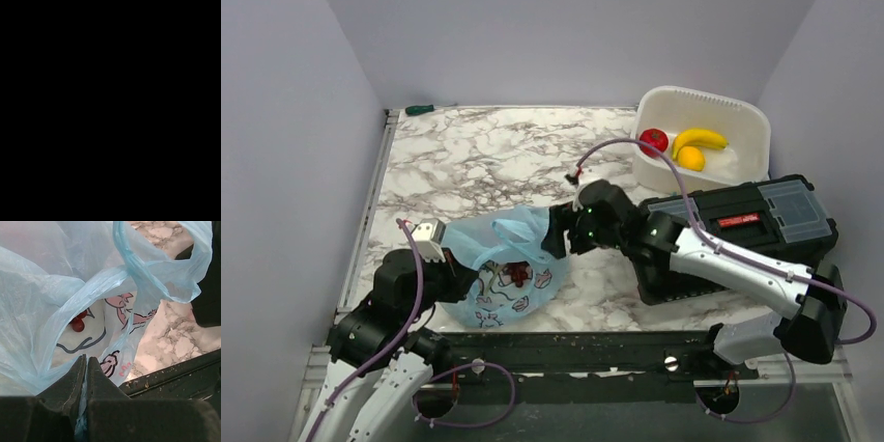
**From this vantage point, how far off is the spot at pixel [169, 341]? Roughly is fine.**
approx. 45 cm

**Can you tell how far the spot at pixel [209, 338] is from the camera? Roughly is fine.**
approx. 51 cm

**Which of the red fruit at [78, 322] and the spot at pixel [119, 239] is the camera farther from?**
the red fruit at [78, 322]

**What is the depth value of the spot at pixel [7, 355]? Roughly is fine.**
approx. 18 cm

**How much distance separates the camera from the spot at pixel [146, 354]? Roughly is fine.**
approx. 41 cm

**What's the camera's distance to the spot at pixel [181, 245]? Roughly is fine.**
approx. 51 cm

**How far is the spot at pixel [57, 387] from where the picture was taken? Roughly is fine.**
approx. 9 cm

